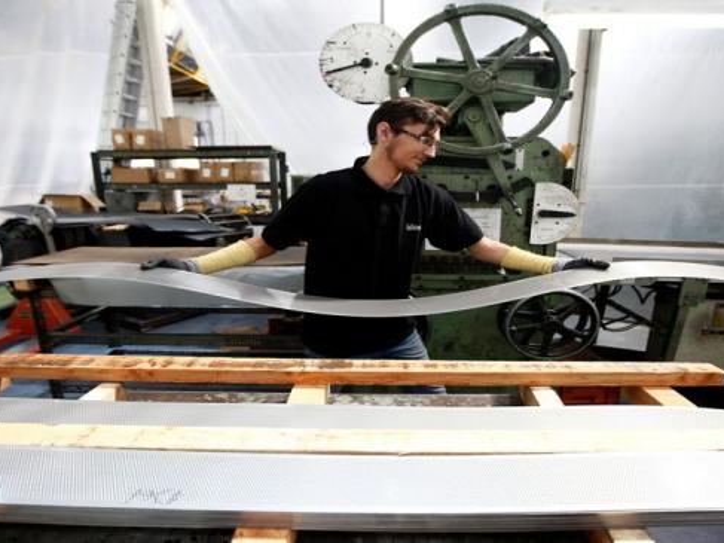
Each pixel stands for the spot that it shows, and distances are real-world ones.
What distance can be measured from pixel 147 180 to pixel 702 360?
13.6 ft

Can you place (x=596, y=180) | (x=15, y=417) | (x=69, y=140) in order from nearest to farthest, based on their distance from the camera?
(x=15, y=417), (x=596, y=180), (x=69, y=140)

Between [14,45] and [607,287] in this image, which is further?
[14,45]

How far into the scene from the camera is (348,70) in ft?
4.97

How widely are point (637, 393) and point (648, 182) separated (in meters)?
3.50

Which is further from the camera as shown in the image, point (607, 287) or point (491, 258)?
point (607, 287)

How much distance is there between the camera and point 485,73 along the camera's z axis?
1421mm

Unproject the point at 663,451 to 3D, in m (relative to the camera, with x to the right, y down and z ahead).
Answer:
(0.52, 0.31, 0.63)

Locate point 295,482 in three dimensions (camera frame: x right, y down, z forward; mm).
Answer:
(-95, 313, 595)

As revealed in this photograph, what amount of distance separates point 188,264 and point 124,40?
4180mm

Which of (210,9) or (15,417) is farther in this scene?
(210,9)

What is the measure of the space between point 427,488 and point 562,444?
27cm

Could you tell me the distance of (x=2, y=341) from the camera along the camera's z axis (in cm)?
276

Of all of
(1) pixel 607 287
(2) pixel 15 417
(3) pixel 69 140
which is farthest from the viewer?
(3) pixel 69 140

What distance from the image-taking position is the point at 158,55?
4125 millimetres

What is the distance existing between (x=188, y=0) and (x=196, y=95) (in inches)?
165

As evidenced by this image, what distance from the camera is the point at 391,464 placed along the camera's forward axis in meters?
0.63

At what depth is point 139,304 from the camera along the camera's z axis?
1.58 metres

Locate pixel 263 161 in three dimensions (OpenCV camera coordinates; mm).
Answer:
(-855, -987, 3621)

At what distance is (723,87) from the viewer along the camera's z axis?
318 cm

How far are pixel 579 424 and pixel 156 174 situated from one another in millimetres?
3756

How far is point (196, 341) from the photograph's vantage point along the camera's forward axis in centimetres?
188

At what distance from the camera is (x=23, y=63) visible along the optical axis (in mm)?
4183
